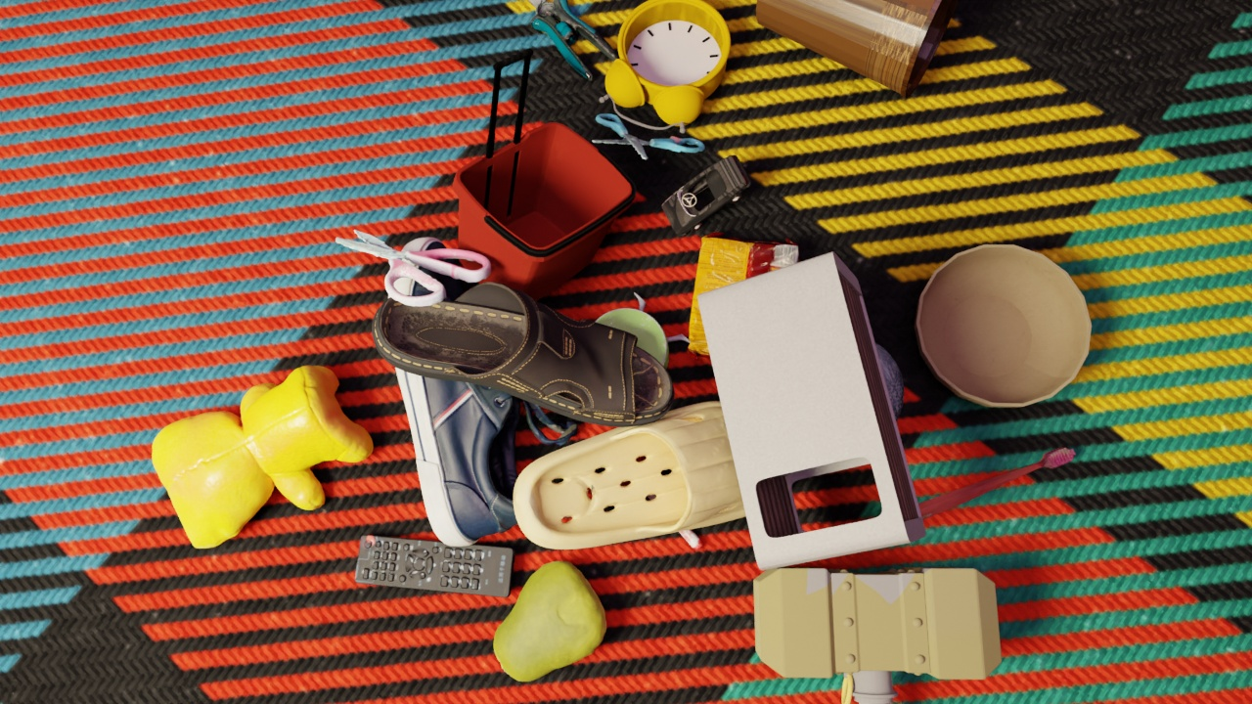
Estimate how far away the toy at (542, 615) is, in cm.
81.0
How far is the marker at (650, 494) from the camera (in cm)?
84.7
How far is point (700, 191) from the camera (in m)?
0.86
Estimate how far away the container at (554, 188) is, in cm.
80.5
